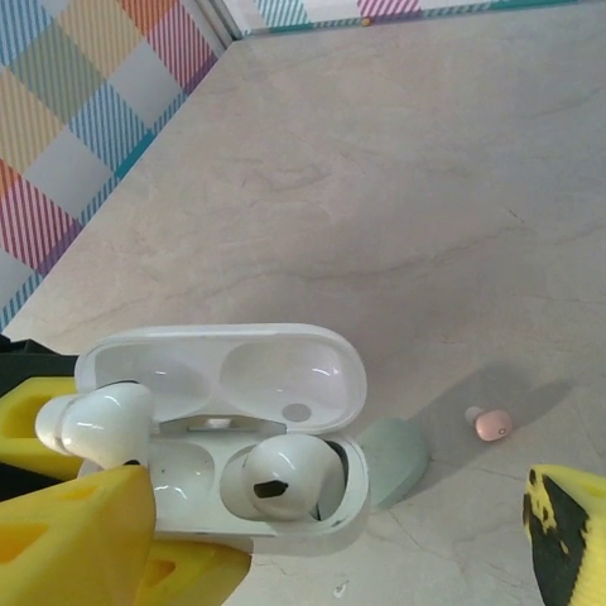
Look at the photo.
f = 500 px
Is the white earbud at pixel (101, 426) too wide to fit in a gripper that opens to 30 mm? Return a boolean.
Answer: False
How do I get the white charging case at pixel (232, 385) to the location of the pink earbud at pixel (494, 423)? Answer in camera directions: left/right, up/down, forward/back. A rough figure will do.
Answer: Right 115 mm / down 53 mm / forward 188 mm.
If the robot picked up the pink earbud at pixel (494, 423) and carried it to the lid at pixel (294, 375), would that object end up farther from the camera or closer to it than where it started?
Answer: Closer.
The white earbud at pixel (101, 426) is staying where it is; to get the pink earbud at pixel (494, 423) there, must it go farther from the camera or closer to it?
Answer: Closer.
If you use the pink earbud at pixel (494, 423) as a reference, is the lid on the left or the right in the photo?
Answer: Left.
